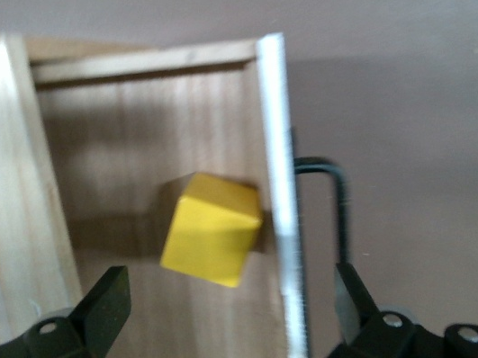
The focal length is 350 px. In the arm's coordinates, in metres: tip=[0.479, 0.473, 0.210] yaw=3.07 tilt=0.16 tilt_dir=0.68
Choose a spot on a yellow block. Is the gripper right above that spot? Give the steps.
Yellow block: at (218, 219)
Spot straight below the gripper: (238, 250)
Gap right in the picture ≈ -0.010 m
Gap up in the picture ≈ 0.017 m
Picture right, in the arm's axes = (cos(yaw), sin(yaw)) = (cos(3.07), sin(3.07)) = (-0.997, 0.072)
Picture up, in the arm's axes = (-sin(yaw), cos(yaw)) = (-0.072, -0.997)
Move = gap right × picture right + gap up × picture up = -0.010 × (-0.997, 0.072) + 0.017 × (-0.072, -0.997) = (0.009, -0.018) m
New position = tip + move = (0.479, 0.473) + (0.009, -0.018) = (0.488, 0.455) m
Distance to move = √(0.009² + (-0.018)²) = 0.02012 m
Lined up (within 0.02 m)? 0.02012 ≥ 0.02, so no
